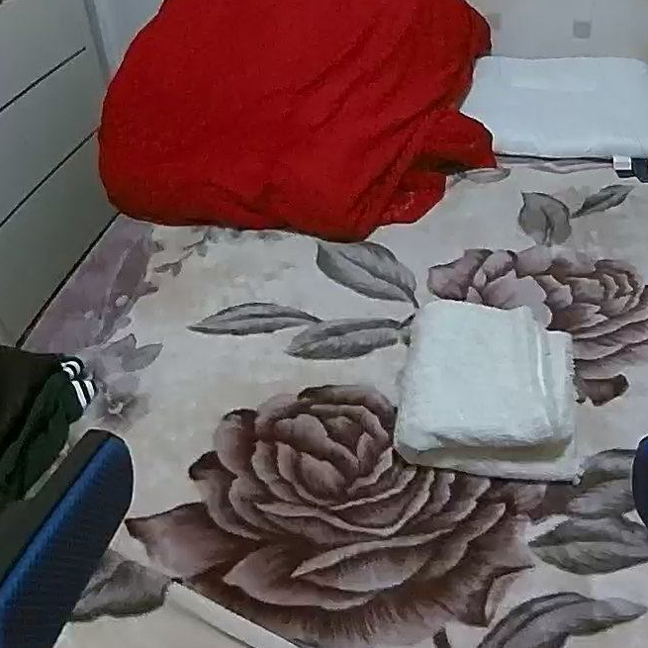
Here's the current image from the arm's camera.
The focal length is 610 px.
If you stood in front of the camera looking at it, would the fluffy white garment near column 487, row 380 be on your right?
no
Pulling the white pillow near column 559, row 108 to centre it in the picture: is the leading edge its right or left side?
left
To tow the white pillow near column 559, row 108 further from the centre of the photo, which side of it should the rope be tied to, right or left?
right
